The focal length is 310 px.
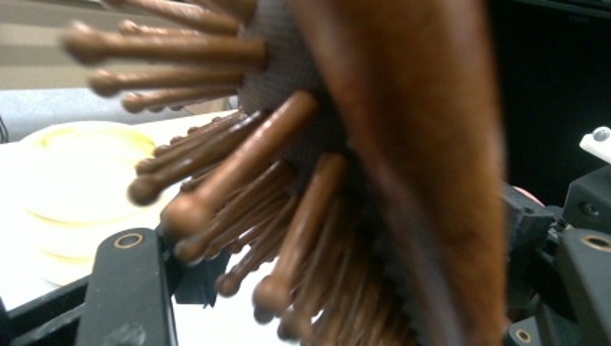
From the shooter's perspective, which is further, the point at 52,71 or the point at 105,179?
the point at 52,71

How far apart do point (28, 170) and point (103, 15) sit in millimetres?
1396

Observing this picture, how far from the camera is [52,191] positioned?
190 millimetres

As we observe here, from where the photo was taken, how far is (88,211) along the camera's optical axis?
0.198 m

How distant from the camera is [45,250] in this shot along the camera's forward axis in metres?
0.215

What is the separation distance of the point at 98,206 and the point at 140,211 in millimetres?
29

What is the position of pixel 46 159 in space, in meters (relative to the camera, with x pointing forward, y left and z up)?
(0.227, 0.190, 0.010)

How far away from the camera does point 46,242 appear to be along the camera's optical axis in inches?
8.24

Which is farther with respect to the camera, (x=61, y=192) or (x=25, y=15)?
(x=25, y=15)

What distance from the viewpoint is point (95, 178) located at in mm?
200

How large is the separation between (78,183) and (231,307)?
0.143 m

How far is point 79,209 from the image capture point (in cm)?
19.5

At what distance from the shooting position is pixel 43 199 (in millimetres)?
191

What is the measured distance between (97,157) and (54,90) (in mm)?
1461

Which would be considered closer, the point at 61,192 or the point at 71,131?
the point at 61,192

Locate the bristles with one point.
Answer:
(237, 173)

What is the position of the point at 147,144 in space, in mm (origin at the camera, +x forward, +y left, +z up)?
(250, 126, 23)

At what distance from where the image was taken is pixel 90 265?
0.224 meters
